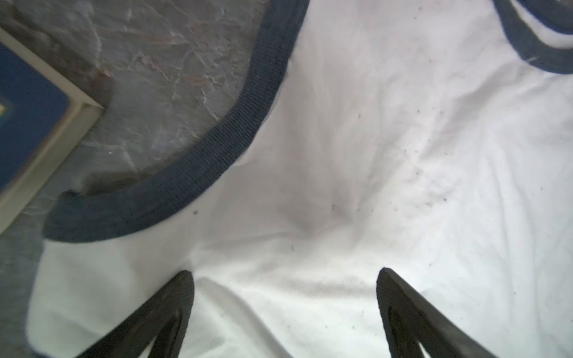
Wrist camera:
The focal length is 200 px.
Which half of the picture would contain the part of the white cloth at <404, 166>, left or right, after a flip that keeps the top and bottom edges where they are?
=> left
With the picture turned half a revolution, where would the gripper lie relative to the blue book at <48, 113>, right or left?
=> left
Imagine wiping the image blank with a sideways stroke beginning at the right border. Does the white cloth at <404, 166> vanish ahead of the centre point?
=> yes
